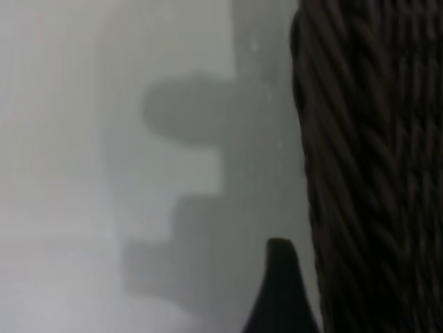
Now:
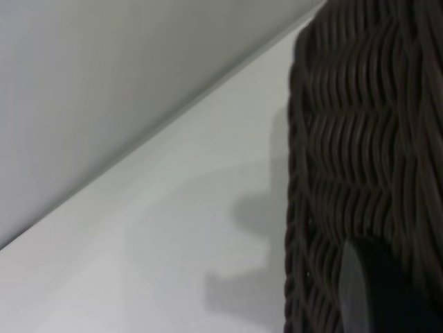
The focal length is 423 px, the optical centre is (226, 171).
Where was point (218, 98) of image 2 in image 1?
out of view
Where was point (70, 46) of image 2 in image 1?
out of view
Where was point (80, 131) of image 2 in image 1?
out of view
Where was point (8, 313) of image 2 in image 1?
out of view
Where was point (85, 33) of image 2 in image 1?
out of view
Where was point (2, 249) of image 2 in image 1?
out of view
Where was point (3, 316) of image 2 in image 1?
out of view
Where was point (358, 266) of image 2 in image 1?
on the gripper
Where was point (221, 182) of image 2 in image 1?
out of view
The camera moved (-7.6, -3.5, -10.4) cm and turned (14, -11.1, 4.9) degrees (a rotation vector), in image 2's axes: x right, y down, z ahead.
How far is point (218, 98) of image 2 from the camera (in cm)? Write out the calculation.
Same point in image 1: out of view, so can't triangulate
Depth ~ 36.6 cm
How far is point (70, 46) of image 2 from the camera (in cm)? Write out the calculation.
Same point in image 1: out of view, so can't triangulate
Depth ~ 32.0 cm
